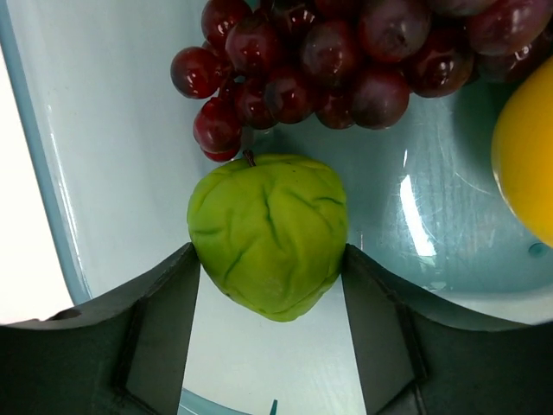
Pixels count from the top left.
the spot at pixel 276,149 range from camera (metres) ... 0.174
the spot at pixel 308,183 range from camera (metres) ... 0.128
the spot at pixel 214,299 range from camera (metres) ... 0.217
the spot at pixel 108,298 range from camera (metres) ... 0.086
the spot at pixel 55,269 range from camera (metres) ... 0.242
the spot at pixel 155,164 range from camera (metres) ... 0.194
